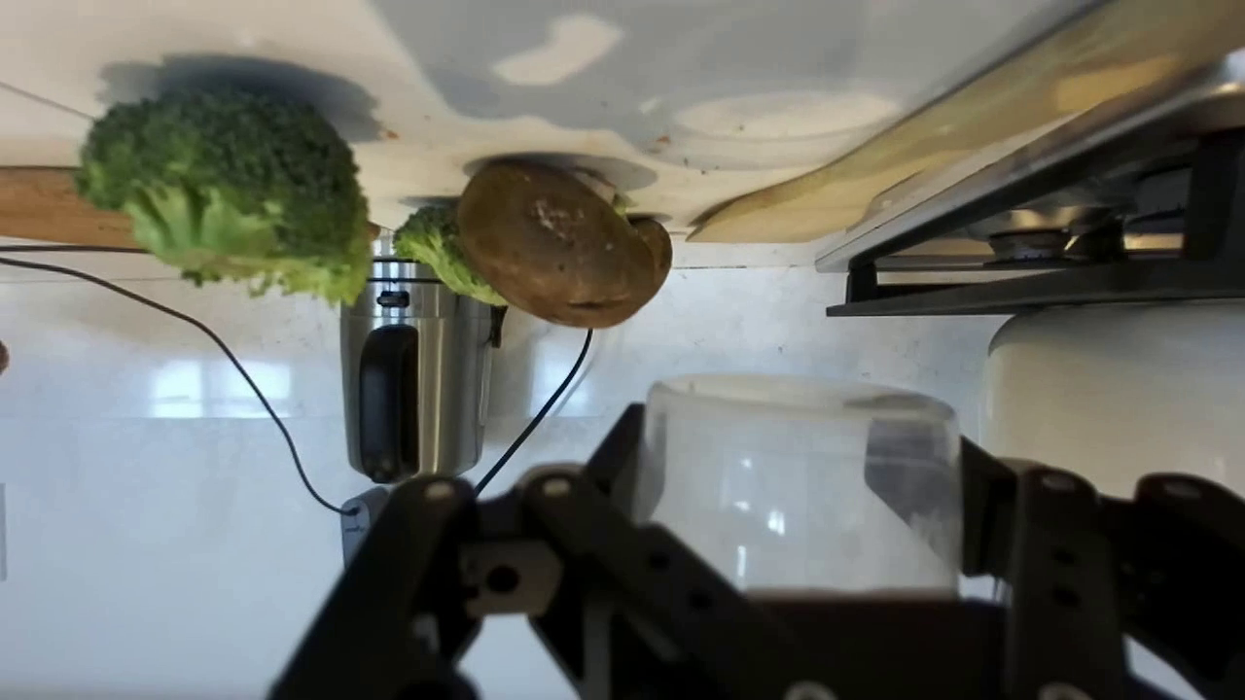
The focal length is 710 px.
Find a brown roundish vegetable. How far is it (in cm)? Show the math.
Pixel: (572, 263)
Opposite edges: (462, 195), (648, 299)
Size in pixels = √((648 - 462)² + (299 - 195)²) = 213 px
Real size ≈ 6.1 cm
Distance = focal length × real size / size in pixels = 710 × 6.1 / 213 = 20.3 cm
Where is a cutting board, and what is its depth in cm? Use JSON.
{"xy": [1143, 40], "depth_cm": 10.9}
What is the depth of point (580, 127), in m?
0.17
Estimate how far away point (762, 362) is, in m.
0.74
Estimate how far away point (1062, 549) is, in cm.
9.5
